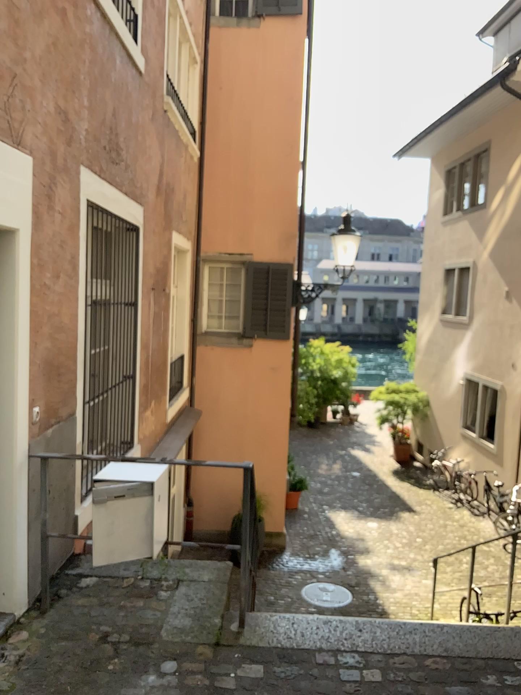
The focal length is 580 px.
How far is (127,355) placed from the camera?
193 inches

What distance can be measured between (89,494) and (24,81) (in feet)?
6.70

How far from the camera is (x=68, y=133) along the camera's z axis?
3521mm

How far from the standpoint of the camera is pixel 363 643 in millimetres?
3035

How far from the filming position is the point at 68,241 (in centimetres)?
358

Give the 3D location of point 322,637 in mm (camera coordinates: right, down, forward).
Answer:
(323, 1542, 3082)

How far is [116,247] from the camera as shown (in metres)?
4.65

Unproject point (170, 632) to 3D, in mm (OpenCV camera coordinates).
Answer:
(-471, 1491, 3037)

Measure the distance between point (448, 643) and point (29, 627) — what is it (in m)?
2.20

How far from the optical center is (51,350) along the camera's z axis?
11.3 ft

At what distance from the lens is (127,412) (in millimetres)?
4895

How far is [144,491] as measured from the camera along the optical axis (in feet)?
9.33

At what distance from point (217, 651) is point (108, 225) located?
3.06 m

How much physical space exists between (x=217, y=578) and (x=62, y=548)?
999 millimetres

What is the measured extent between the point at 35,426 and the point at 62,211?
127 cm

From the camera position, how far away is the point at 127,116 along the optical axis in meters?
4.75

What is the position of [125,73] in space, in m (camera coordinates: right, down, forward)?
(-1.10, -2.18, 4.70)
